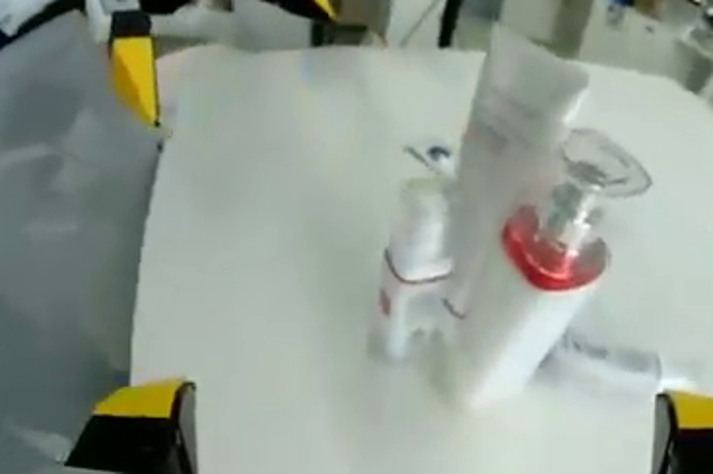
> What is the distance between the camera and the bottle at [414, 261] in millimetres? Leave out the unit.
186
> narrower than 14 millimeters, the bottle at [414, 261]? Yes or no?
no
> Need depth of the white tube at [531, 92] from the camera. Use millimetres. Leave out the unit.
162
